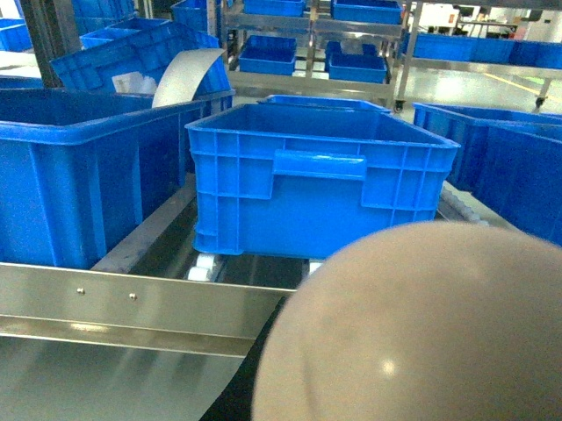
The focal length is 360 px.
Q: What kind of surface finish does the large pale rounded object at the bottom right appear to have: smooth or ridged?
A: Smooth
Q: Assess if the spot at x=35, y=240 is at a larger distance from the camera than the spot at x=414, y=366.
A: yes
Q: Give me the depth of the spot at x=379, y=255. [inches] No need to be exact.
A: 3 inches
Q: Check: the tray @ x=338, y=197 nearer than 30 inches to camera?
A: yes
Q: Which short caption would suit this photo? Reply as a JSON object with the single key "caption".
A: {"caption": "Blue plastic bins on a metal conveyor frame"}
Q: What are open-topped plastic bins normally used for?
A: They are normally used for storing, sorting and carrying items.
Q: Based on this photo, what's the distance between the tray @ x=338, y=197 and the spot at x=251, y=234, in inches? No need to be exact.
A: 5 inches
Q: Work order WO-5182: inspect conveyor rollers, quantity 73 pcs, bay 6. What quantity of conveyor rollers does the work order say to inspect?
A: The work order says to inspect 73 pcs.
